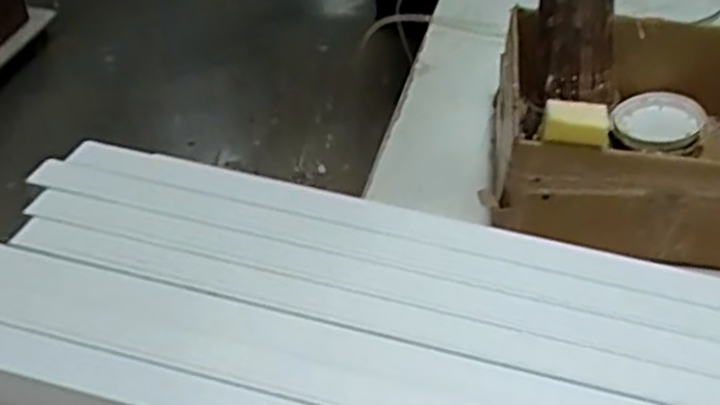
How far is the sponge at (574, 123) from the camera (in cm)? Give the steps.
Edges: (542, 119), (610, 127)
Physical size ≈ 5.9 cm
Size in the image = √((610 - 542)² + (127 - 119)²) = 68 px
Focal length ≈ 750 px
Depth = focal length · physical size / size in the image = 750 · 5.9 / 68 = 65.1 cm
